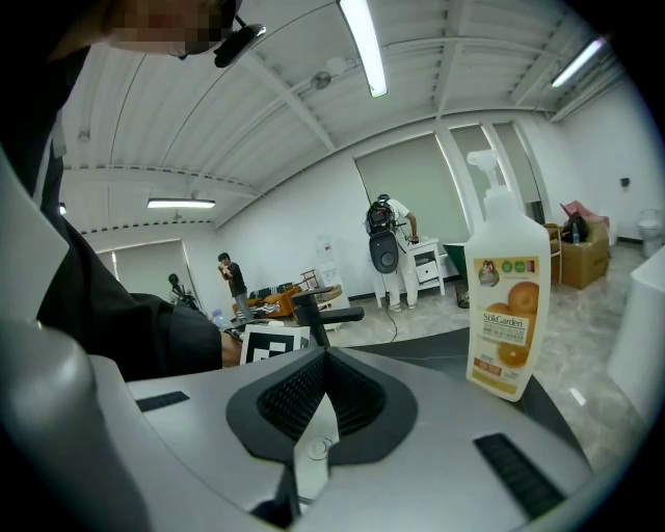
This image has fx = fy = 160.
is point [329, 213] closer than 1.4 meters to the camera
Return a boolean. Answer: False
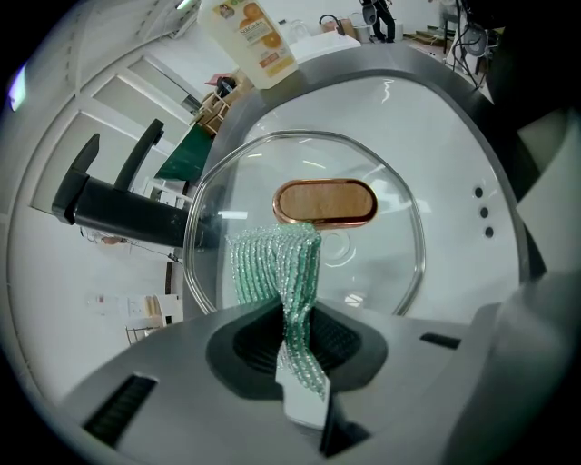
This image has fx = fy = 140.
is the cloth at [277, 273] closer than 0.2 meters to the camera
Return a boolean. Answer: True
